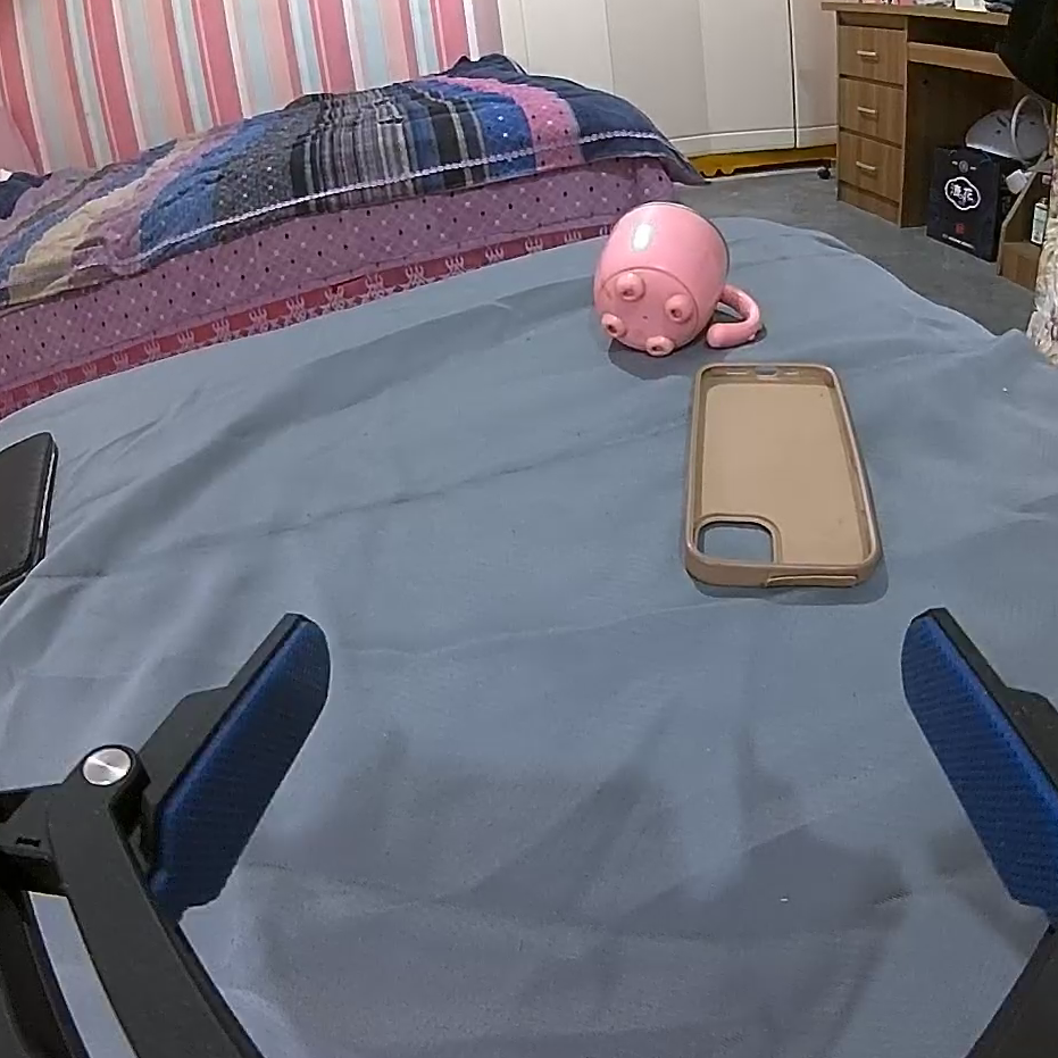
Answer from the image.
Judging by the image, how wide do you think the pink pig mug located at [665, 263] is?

About 81 mm

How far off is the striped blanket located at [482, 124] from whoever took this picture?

About 1191 mm

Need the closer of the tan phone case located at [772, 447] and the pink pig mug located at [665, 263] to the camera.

The tan phone case

